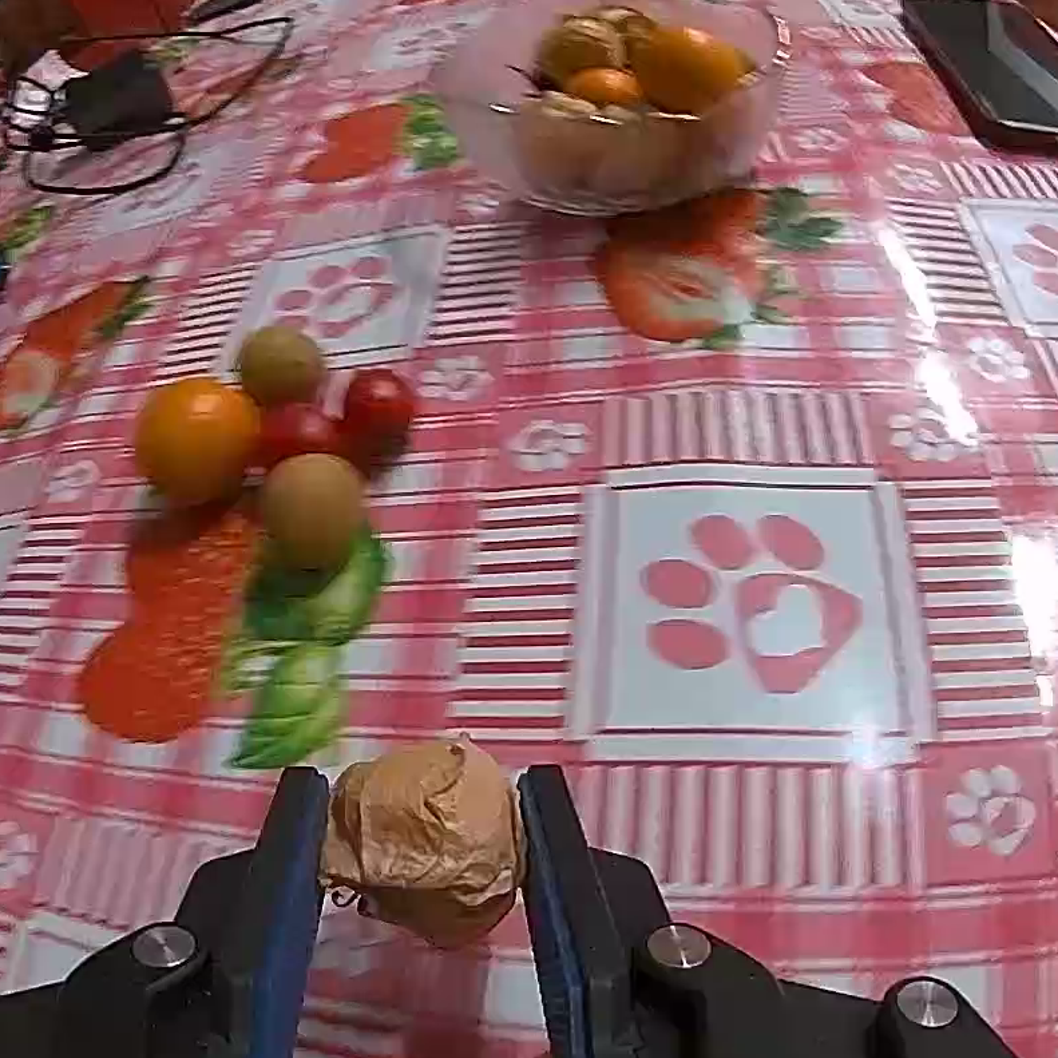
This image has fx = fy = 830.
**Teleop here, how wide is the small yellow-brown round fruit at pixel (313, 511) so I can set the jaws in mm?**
25mm

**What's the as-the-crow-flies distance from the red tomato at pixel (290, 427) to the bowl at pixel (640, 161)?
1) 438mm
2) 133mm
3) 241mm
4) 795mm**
2

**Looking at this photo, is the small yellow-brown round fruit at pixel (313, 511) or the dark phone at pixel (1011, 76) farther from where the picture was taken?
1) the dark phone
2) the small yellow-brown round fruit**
1

